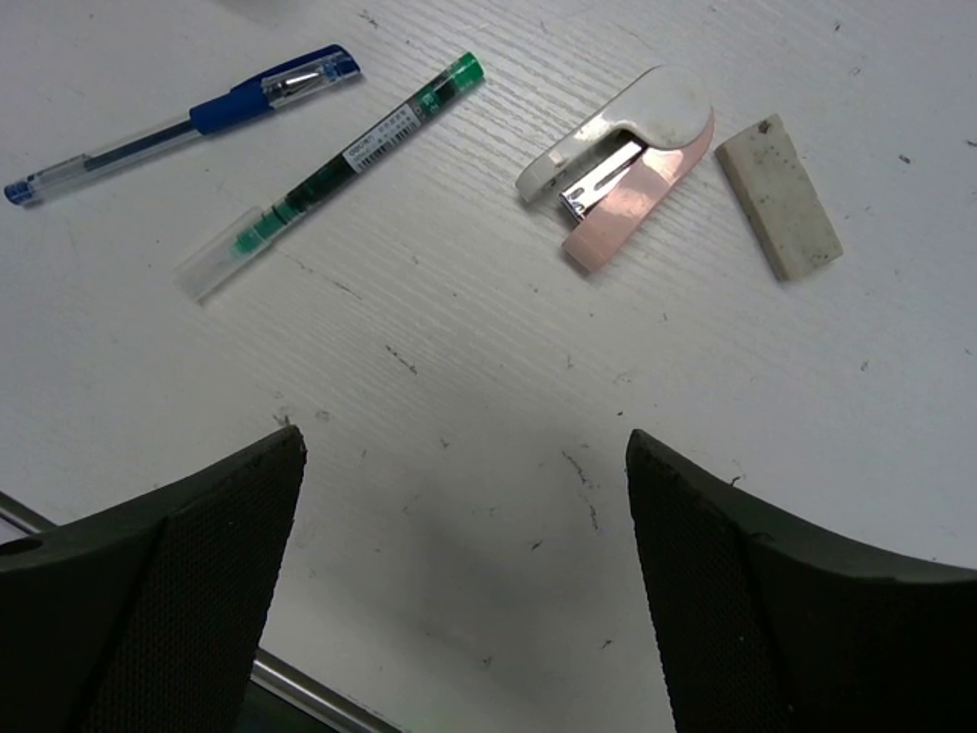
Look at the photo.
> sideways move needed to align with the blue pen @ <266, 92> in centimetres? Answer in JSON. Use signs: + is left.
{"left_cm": 8}
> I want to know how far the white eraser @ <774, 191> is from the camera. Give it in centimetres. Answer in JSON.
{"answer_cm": 20}
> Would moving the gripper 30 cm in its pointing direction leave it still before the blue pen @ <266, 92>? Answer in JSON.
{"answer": false}
